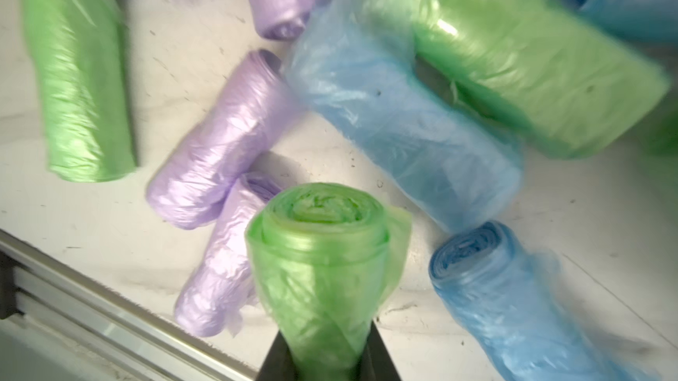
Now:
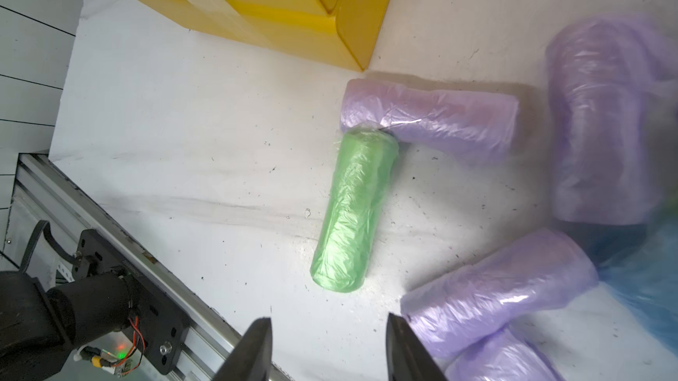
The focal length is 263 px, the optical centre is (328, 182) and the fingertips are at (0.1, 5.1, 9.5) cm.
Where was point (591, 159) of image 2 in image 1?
out of view
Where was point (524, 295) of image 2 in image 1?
[232, 135]
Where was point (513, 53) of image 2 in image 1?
out of view
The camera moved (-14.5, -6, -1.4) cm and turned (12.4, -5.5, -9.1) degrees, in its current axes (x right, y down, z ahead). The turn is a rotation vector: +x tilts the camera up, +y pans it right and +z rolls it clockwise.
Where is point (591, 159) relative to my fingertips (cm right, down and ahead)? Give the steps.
Same point in image 1: out of view, so can't triangulate
Estimated depth ≈ 14.1 cm
Right of the camera = (x - centre x) · depth / focal length = (591 - 328) · 14.1 / 263 = 14.1 cm
Down from the camera = (y - centre y) · depth / focal length = (159 - 182) · 14.1 / 263 = -1.2 cm
Offset = (right, down, depth) - fingertips = (14.1, -1.2, 14.1) - (0.1, 5.1, 9.5) = (14.0, -6.3, 4.6) cm
If I closed now, would that point be between the fingertips? no
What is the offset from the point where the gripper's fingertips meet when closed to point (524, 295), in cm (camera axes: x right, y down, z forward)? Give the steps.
Same point in image 1: (232, 135)
Lens distortion: small
Corrected for the turn = (232, 135) rotated by (-12.4, 5.5, 9.1) degrees = (265, 181)
Parallax in x = 265 - 524 = -259 px
Pixels from centre = 265 - 328 = -63 px
Depth = (focal length · move right - pixels from centre · move ahead) / parallax = (263 · (-14.5) - (-63) · (-1.4)) / (-259) = (-3813.5 - 88.2) / (-259) = -3901.7 / (-259) = 15.1 cm
Right of the camera ≈ 11.3 cm
Down from the camera ≈ 6.1 cm
Offset = (right, down, depth) - fingertips = (11.3, 6.1, 15.1) - (0.1, 5.1, 9.5) = (11.2, 1.0, 5.6) cm
If I closed now, would that point be between the fingertips? no
